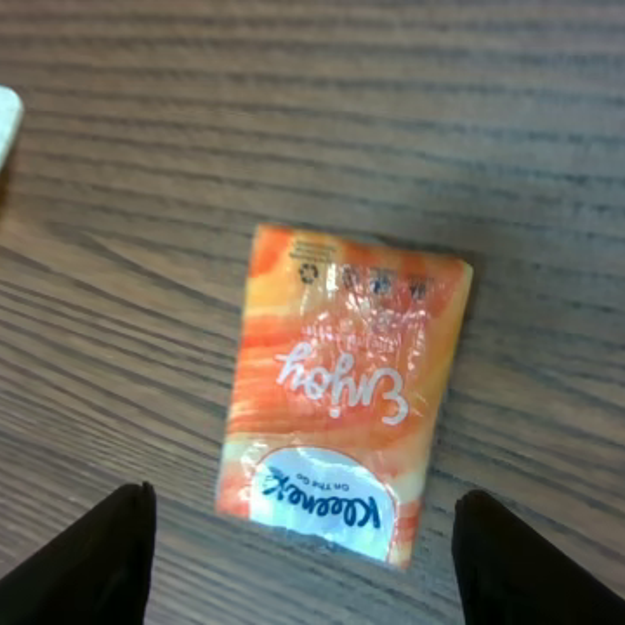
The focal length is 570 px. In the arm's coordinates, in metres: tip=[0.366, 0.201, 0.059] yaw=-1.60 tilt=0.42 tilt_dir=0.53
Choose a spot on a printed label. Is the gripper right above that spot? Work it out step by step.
Printed label: pixel (320, 495)
Where the gripper would land: (345, 450)
Error right in the picture ≈ -0.007 m
Error up in the picture ≈ -0.012 m
Picture right, in the arm's axes = (cos(yaw), sin(yaw)) = (cos(-1.60), sin(-1.60)) = (-0.029, -1.000)
Picture up, in the arm's axes = (-sin(yaw), cos(yaw)) = (1.000, -0.029)
Move = error right × picture right + error up × picture up = -0.007 × (-0.029, -1.000) + (-0.012) × (1.000, -0.029) = (-0.012, 0.007) m
New position = tip + move = (0.366, 0.201) + (-0.012, 0.007) = (0.354, 0.208) m
Length of the move = √((-0.012)² + 0.007²) = 0.014 m
Lined up (within 0.02 m)? 0.014 < 0.02, so yes
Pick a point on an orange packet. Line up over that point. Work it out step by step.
Orange packet: pixel (355, 306)
Where the gripper would land: (345, 450)
Error right in the picture ≈ 0.002 m
Error up in the picture ≈ 0.034 m
Picture right, in the arm's axes = (cos(yaw), sin(yaw)) = (cos(-1.60), sin(-1.60)) = (-0.029, -1.000)
Picture up, in the arm's axes = (-sin(yaw), cos(yaw)) = (1.000, -0.029)
Move = error right × picture right + error up × picture up = 0.002 × (-0.029, -1.000) + 0.034 × (1.000, -0.029) = (0.034, -0.003) m
New position = tip + move = (0.366, 0.201) + (0.034, -0.003) = (0.400, 0.198) m
Length of the move = √(0.034² + (-0.003)²) = 0.034 m
Lined up to begin with (within 0.02 m)? 0.034 ≥ 0.02, so no
